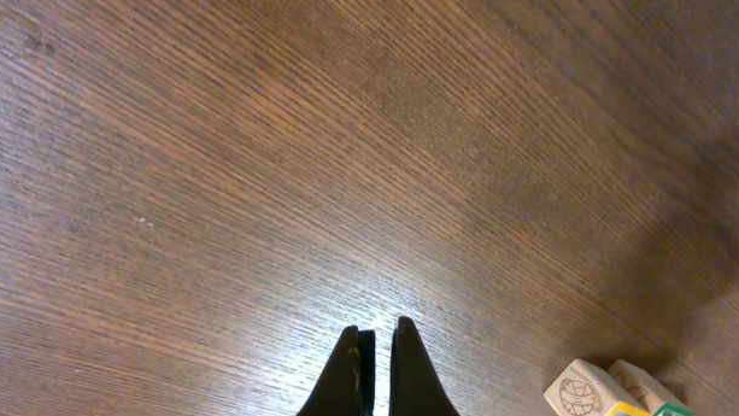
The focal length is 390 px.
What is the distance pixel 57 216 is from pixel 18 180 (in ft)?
0.047

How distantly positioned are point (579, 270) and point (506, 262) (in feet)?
0.140

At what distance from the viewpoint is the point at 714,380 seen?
257 mm

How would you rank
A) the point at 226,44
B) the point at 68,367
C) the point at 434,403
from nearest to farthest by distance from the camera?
the point at 434,403 < the point at 226,44 < the point at 68,367

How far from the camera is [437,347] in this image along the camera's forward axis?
18.5 cm

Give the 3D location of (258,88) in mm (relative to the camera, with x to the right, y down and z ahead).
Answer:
(-35, -38, 124)

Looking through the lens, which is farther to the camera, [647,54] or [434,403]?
[647,54]

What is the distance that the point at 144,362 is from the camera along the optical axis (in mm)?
151

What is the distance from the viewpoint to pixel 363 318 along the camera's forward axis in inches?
6.63

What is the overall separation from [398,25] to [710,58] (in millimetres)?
136

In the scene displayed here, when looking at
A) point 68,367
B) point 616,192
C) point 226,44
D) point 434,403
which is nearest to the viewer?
point 434,403

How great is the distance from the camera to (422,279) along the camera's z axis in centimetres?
16.8

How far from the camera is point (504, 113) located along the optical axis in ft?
0.485

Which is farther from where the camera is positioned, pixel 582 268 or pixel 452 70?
pixel 582 268

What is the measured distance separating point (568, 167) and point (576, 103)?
0.026 m

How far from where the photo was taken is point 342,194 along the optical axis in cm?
14.5

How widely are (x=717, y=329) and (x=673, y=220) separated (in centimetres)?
10.3

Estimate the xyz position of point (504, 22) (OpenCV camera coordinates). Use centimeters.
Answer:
(4.7, -6.4, 13.5)

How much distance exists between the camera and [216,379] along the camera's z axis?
6.38 inches

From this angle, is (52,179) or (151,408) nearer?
(52,179)

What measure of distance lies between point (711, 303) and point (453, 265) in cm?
17.4

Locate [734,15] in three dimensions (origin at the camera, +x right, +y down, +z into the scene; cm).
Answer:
(14.6, -7.7, 15.6)

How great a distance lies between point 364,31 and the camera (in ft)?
0.411
